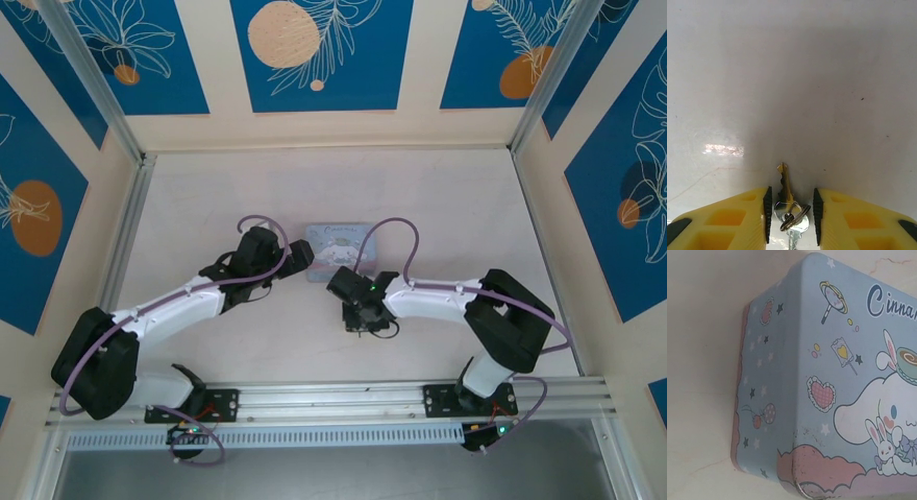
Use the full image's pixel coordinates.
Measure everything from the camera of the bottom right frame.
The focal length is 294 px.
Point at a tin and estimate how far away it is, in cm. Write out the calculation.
Pixel: (871, 375)
Edges: (852, 495), (868, 276)
Size in the image = √((868 − 852)² + (495 − 276)²) = 220 px
True size ≈ 12.6 cm
Distance from the camera = focal length × true size ÷ size in the image = 294 × 12.6 ÷ 220 = 16.8 cm
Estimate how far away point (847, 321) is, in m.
0.164
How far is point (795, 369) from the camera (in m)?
0.144
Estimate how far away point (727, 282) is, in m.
0.214
